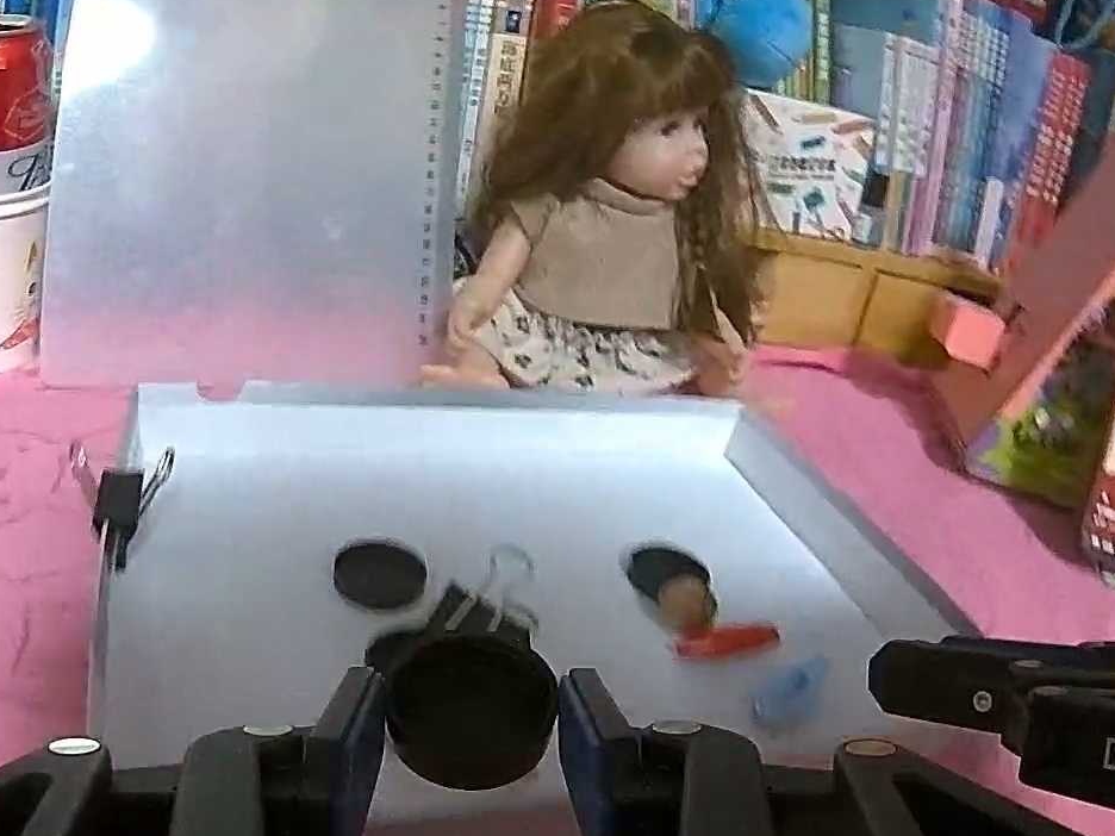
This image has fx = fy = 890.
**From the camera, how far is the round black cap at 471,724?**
6.5 inches

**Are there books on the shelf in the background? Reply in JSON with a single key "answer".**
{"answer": "yes"}

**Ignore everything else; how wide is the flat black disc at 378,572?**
1.3 inches

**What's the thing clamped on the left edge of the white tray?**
It's a black binder clip with metal wire handles.

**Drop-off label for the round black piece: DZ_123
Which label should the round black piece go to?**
Label DZ_123

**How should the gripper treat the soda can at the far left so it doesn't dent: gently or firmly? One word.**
Gently

